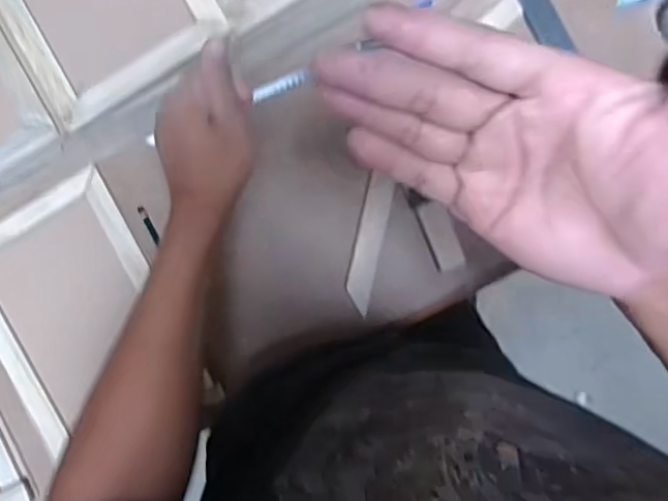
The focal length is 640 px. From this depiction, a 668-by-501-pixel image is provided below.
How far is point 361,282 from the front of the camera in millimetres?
699

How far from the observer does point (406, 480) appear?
0.330 metres

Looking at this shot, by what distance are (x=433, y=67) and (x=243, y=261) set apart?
0.456 m

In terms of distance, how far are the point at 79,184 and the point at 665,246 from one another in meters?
0.567

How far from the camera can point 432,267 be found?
0.697 meters

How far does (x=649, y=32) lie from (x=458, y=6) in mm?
200

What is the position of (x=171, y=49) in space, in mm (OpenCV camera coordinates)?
(-180, -216, 679)

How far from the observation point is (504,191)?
0.321 m

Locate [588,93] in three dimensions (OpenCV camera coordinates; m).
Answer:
(0.096, -0.061, 0.285)

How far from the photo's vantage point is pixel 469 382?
0.450 meters

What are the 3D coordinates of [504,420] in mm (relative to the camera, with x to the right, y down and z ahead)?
(94, 102, 404)

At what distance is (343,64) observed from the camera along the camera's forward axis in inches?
10.74

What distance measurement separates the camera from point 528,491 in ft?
1.129

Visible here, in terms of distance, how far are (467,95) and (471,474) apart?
18.6cm

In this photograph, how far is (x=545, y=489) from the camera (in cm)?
34.8

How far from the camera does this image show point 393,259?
0.698 m
